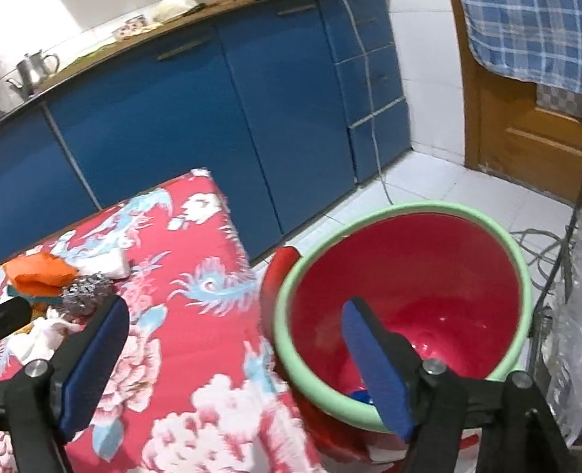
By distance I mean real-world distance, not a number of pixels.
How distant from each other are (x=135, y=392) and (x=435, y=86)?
54.55 inches

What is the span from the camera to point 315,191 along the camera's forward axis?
1.18 m

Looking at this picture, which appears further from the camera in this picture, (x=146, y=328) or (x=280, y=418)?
(x=146, y=328)

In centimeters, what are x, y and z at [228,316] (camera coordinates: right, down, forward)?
(-5.2, 6.9, 27.7)

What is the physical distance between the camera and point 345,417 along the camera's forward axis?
22.0 cm

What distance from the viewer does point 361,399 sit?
0.42m

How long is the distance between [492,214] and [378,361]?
46.72 inches

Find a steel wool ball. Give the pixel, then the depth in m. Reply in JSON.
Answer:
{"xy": [86, 289], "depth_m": 0.295}

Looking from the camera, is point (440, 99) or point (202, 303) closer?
point (202, 303)

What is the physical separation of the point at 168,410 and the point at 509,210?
1225 mm

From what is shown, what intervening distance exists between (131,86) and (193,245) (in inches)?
20.72

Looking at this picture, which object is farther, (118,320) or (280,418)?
(280,418)

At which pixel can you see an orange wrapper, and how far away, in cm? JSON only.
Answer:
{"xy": [38, 273], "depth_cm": 27.1}

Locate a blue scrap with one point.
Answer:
(360,395)

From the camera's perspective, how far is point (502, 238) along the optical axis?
28.0cm

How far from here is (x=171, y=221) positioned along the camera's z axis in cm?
42.4

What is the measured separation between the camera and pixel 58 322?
25.8 centimetres

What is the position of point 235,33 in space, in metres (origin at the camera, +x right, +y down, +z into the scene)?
(-0.132, -0.540, 0.756)

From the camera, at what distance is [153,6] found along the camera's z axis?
0.97 meters

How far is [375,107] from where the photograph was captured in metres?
1.21
